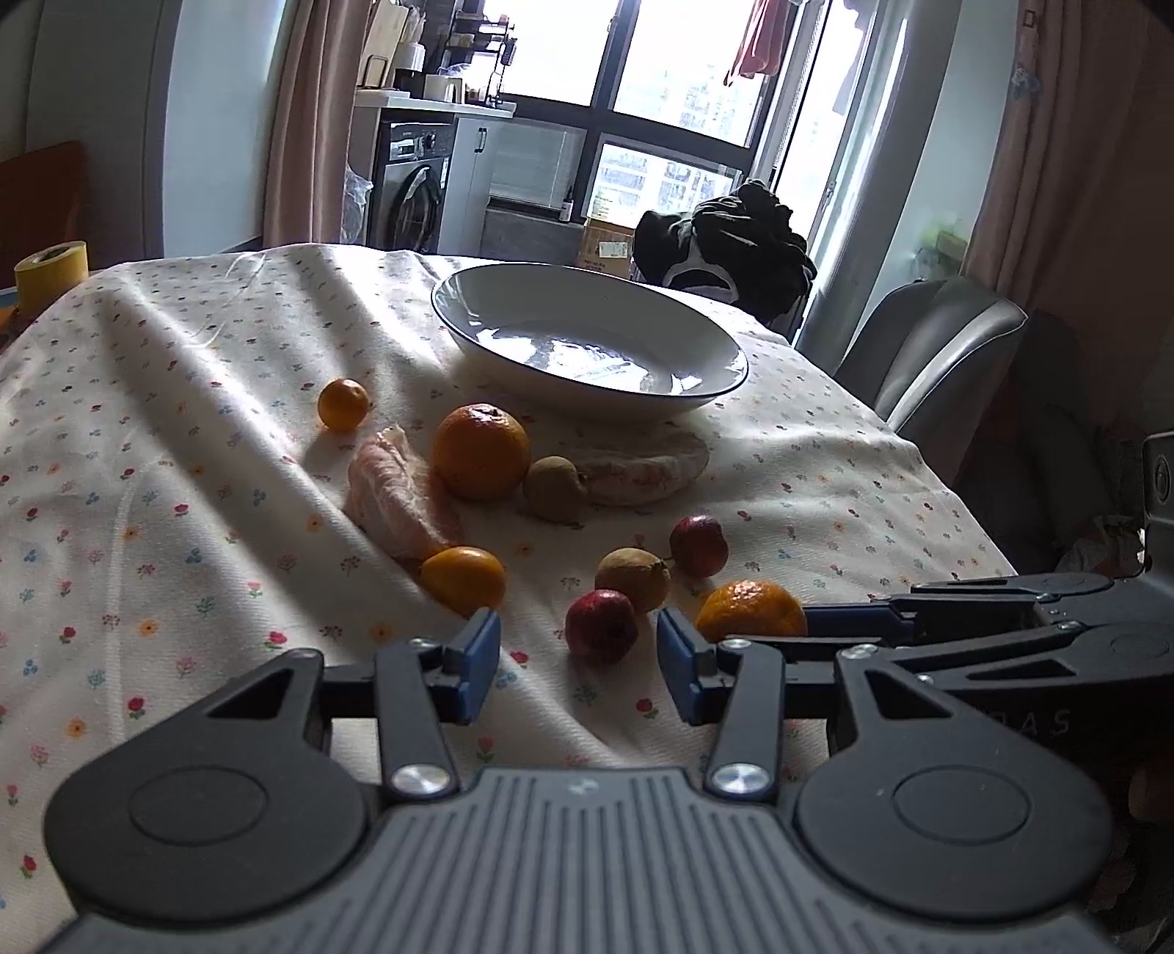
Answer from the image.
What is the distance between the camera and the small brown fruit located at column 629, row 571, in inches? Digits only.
7.4
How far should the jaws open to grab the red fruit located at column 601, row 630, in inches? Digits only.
0.9
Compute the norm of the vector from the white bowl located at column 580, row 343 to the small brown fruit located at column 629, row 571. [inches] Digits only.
9.1
